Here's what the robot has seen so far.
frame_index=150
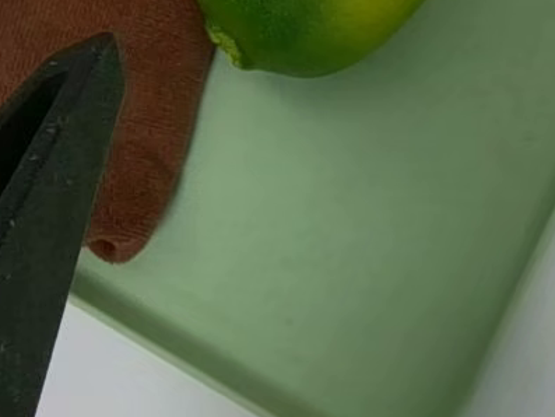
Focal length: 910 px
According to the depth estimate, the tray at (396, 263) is 28.1 cm from the camera.
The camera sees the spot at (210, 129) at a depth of 30.2 cm.
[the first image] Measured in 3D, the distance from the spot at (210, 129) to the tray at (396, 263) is 7.5 cm.
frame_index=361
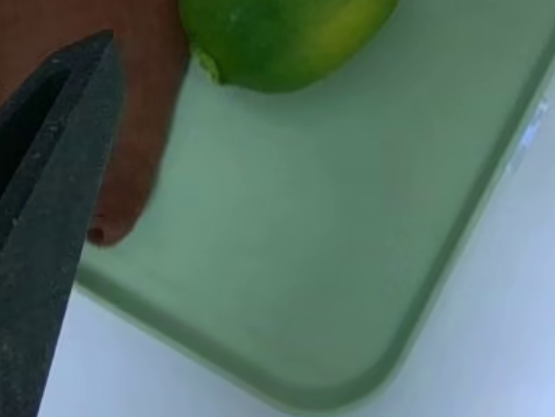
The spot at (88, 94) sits 10.8 cm from the camera.
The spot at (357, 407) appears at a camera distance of 33.2 cm.
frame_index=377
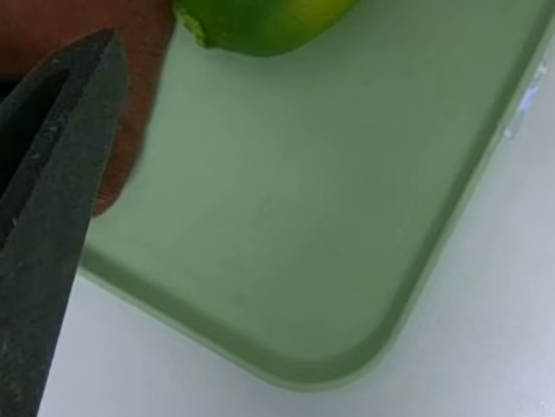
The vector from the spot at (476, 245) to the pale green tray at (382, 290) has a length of 3.6 cm.
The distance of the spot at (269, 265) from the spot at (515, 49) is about 11.6 cm.
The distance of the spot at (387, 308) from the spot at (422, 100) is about 7.4 cm.
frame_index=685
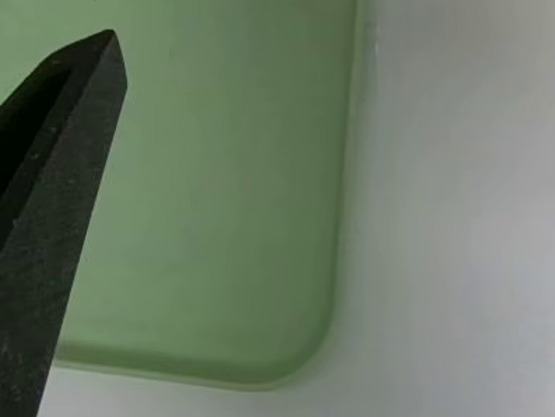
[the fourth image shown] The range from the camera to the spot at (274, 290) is 35.7 cm.
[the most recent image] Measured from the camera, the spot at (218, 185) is 36.4 cm away.
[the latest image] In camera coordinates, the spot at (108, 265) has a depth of 37.7 cm.
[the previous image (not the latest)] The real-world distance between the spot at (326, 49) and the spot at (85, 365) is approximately 14.2 cm.
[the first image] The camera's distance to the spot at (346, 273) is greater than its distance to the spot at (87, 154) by 17.5 cm.
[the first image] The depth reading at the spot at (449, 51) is 27.9 cm.
